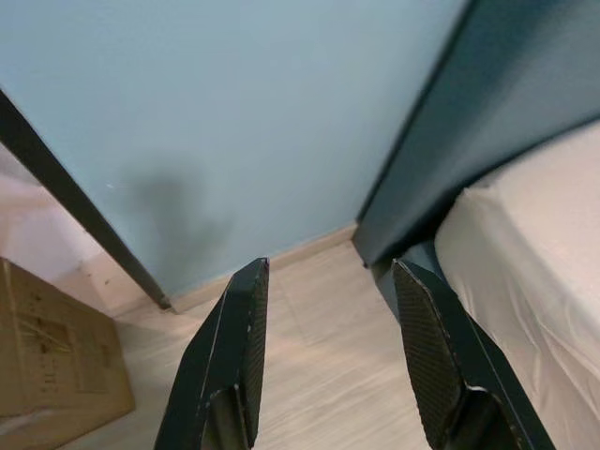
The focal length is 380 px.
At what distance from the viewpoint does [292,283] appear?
2.775ft

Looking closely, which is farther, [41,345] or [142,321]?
[142,321]

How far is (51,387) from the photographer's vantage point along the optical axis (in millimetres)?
434

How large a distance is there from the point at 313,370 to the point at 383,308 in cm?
21.2

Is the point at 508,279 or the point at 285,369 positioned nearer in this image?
the point at 508,279

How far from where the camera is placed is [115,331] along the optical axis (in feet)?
2.475

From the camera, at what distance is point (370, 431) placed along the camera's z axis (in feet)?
2.456

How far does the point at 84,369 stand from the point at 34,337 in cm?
15.1

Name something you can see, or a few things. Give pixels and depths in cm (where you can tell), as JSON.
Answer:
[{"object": "wooden floor", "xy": [319, 366], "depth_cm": 77.4}, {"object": "cardboard box", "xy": [57, 355], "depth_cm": 46.9}, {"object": "grey-blue headboard", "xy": [487, 103]}]

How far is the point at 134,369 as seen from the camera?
0.736 metres

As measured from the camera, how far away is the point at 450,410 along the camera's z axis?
7.2 cm

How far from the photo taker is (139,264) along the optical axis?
540 mm

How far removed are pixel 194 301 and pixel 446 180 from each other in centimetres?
53.5

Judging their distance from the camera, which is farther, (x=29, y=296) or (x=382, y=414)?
(x=382, y=414)

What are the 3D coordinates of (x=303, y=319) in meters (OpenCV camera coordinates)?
(0.007, 0.210, 0.814)

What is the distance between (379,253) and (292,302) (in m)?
0.218

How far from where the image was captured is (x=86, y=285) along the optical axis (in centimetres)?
79.3

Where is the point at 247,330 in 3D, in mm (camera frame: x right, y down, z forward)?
(-11, 22, 76)
